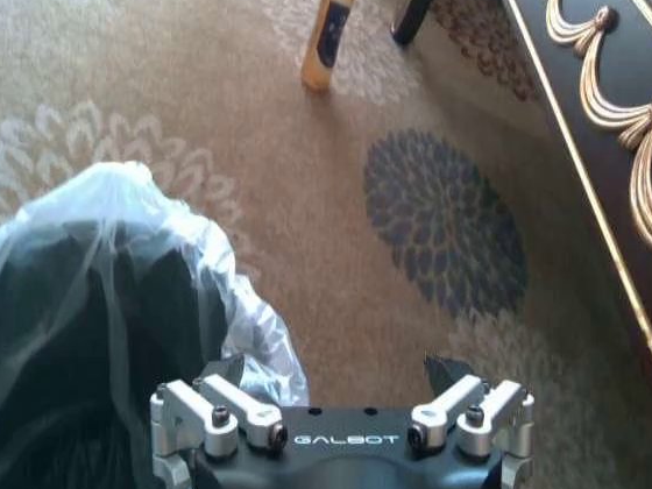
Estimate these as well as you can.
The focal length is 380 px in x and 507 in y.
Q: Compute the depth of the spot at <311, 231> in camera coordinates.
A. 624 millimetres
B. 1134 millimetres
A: A
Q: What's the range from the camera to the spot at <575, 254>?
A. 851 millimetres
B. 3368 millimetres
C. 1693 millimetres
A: A
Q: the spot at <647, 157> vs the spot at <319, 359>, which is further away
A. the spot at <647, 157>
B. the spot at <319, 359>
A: B
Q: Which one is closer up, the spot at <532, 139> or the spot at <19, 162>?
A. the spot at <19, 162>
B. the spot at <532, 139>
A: A
